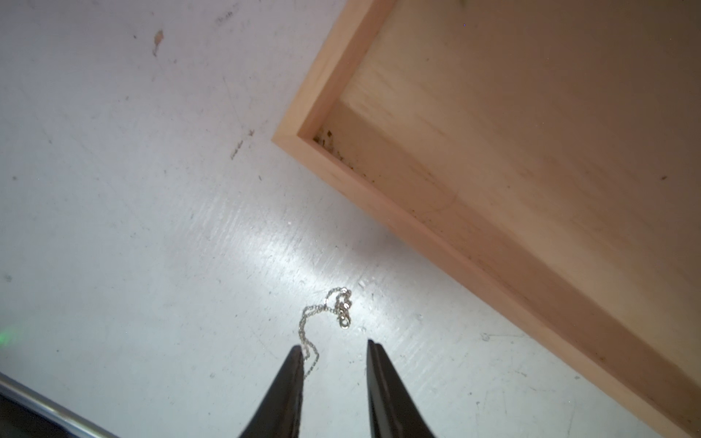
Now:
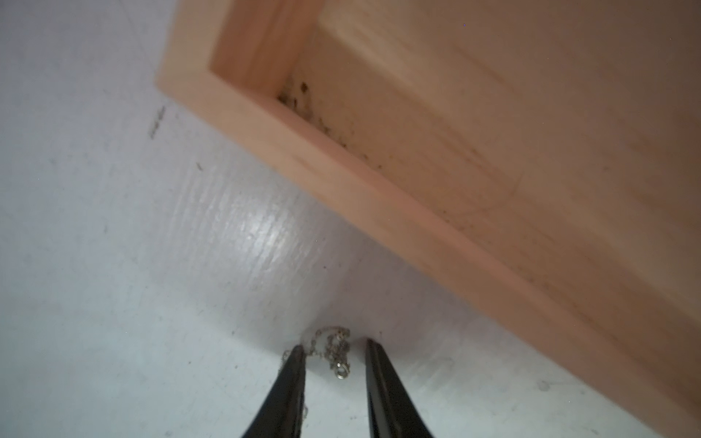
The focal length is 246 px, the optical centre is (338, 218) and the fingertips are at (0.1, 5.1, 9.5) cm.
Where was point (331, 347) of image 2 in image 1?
[338, 304]
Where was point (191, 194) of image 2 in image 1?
[252, 195]
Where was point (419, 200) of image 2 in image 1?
[397, 202]
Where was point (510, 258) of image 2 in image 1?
[455, 242]
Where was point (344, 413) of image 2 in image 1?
[345, 357]
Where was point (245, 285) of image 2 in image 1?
[282, 258]
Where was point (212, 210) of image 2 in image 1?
[265, 206]
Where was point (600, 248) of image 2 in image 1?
[511, 237]
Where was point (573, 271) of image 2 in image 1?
[495, 251]
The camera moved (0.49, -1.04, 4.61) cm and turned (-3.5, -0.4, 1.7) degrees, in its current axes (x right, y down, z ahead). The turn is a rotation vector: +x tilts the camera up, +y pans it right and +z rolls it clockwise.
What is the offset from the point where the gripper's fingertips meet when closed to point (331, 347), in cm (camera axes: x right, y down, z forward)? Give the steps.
Same point in image 1: (338, 304)
Lens distortion: small
Without the rotation = (338, 304) rotated by (3.5, 0.4, -1.7) degrees = (342, 287)
Parallax in y = 287 - 347 = -60 px
Pixels from centre = 287 - 218 = 69 px
Depth = (focal length × move down - pixels from centre × move ahead) / parallax = (246 × (-1.04) - 69 × 4.61) / (-60) = (-255.84 - 318.09) / (-60) = -573.93 / (-60) = 9.6 cm
Right of the camera ≈ -0.3 cm
Down from the camera ≈ 4.7 cm
Offset = (right, down, depth) - fingertips = (-0.3, 4.7, 9.6) - (0.1, 5.1, 9.5) = (-0.4, -0.4, 0.1) cm
Between the fingers? yes
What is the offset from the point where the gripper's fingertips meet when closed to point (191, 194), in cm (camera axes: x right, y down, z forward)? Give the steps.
Same point in image 1: (252, 195)
Lens distortion: small
Without the rotation = (252, 195) rotated by (3.5, 0.4, -1.7) degrees = (252, 182)
Parallax in x = 252 - 191 = 61 px
Pixels from centre = 252 - 338 = -86 px
Depth = (focal length × move right - pixels from centre × move ahead) / parallax = (246 × 0.49 - (-86) × 4.61) / 61 = (120.54 - (-396.46)) / 61 = 517 / 61 = 8.5 cm
Right of the camera = (x - centre x) × depth / focal length = (191 - 338) × 8.5 / 246 = -5.1 cm
Down from the camera = (y - centre y) × depth / focal length = (194 - 218) × 8.5 / 246 = -0.8 cm
Offset = (right, down, depth) - fingertips = (-5.1, -0.8, 8.5) - (0.1, 5.1, 9.5) = (-5.2, -5.9, -1.0) cm
Between the fingers? no
